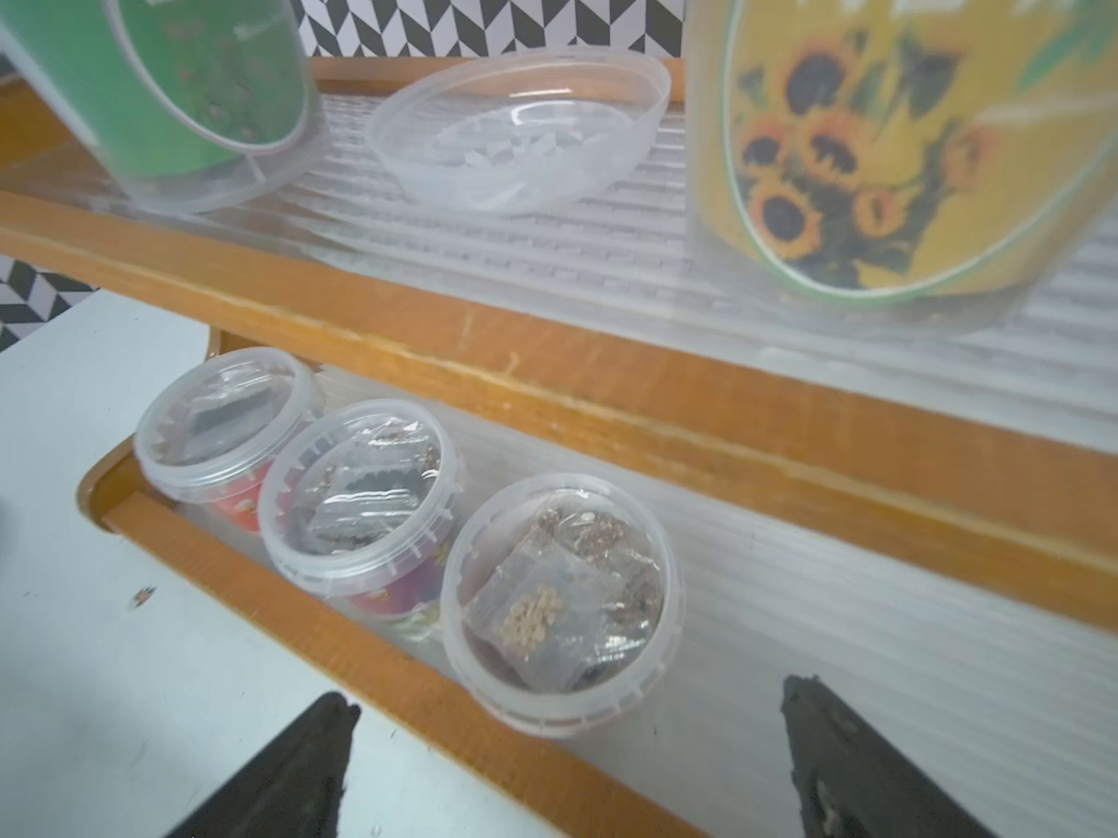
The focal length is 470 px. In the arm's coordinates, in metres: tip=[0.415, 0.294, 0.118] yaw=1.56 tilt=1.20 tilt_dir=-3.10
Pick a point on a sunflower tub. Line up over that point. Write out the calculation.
Sunflower tub: at (915, 134)
Going straight down, the gripper lands at: (545, 727)
Gap right in the picture: about 0.053 m
Gap up in the picture: about 0.036 m
Picture right, in the arm's axes = (cos(yaw), sin(yaw)) = (cos(1.56), sin(1.56)) = (0.011, 1.000)
Picture up, in the arm's axes = (-sin(yaw), cos(yaw)) = (-1.000, 0.011)
Move = gap right * picture right + gap up * picture up = 0.053 * (0.011, 1.000) + 0.036 * (-1.000, 0.011) = (-0.035, 0.053) m
Goal = tip + move = (0.415, 0.294) + (-0.035, 0.053) = (0.380, 0.347) m
Distance to move = sqrt((-0.035)^2 + 0.053^2) = 0.064 m
Lined up before moving (within 0.02 m)? 0.064 >= 0.02, so no
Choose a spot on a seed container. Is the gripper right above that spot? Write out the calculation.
Seed container: at (560, 605)
Going straight down, the gripper lands at: (545, 727)
Gap right in the picture: about 0.005 m
Gap up in the picture: about 0.028 m
Picture right, in the arm's axes = (cos(yaw), sin(yaw)) = (cos(1.56), sin(1.56)) = (0.011, 1.000)
Picture up, in the arm's axes = (-sin(yaw), cos(yaw)) = (-1.000, 0.011)
Move = gap right * picture right + gap up * picture up = 0.005 * (0.011, 1.000) + 0.028 * (-1.000, 0.011) = (-0.028, 0.005) m
Goal = tip + move = (0.415, 0.294) + (-0.028, 0.005) = (0.387, 0.299) m
Distance to move = sqrt((-0.028)^2 + 0.005^2) = 0.028 m
Lined up (within 0.02 m)? 0.028 >= 0.02, so no
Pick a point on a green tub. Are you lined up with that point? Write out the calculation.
Green tub: at (192, 84)
Going straight down, the gripper lands at: (545, 727)
Gap right in the picture: about -0.077 m
Gap up in the picture: about 0.111 m
Picture right, in the arm's axes = (cos(yaw), sin(yaw)) = (cos(1.56), sin(1.56)) = (0.011, 1.000)
Picture up, in the arm's axes = (-sin(yaw), cos(yaw)) = (-1.000, 0.011)
Move = gap right * picture right + gap up * picture up = -0.077 * (0.011, 1.000) + 0.111 * (-1.000, 0.011) = (-0.112, -0.076) m
Goal = tip + move = (0.415, 0.294) + (-0.112, -0.076) = (0.303, 0.218) m
Distance to move = sqrt((-0.112)^2 + (-0.076)^2) = 0.135 m
Lined up (within 0.02 m)? 0.135 >= 0.02, so no
